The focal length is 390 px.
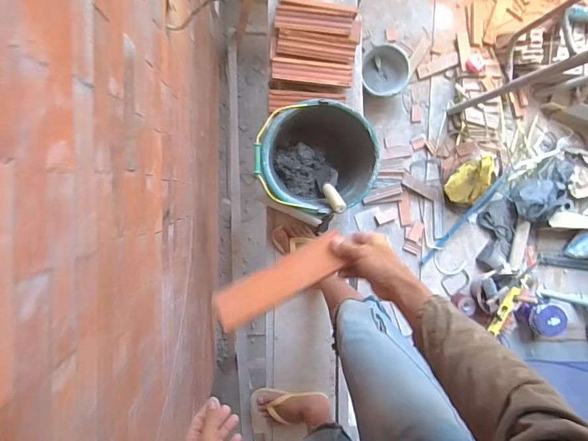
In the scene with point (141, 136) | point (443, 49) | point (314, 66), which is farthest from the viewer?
point (443, 49)

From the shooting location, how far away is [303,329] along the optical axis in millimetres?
1276

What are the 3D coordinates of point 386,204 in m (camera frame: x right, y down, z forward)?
(0.530, -0.093, 2.230)

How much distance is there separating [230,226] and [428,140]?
4.297 ft

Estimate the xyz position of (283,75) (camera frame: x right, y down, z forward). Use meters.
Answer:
(-0.032, -0.428, 1.143)

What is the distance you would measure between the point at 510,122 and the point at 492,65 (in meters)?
0.335

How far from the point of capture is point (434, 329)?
0.466 m

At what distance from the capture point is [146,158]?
0.813 metres

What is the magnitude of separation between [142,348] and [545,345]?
8.144ft

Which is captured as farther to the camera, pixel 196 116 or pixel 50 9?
pixel 196 116

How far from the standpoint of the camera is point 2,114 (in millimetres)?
357

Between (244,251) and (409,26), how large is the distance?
1.572 m

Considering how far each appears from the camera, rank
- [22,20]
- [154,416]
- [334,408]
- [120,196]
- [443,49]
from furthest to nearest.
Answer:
[443,49]
[334,408]
[154,416]
[120,196]
[22,20]

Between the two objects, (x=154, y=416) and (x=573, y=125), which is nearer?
(x=154, y=416)

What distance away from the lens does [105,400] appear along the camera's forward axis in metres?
0.611

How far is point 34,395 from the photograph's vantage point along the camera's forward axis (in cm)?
41.8

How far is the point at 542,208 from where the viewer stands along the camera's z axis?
2.120 metres

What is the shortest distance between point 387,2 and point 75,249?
2.236 metres

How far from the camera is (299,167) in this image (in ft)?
3.756

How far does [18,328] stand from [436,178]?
7.146ft

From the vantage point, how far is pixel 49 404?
17.56 inches

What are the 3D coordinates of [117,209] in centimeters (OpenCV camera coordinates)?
(-29.6, -1.8, 65.1)
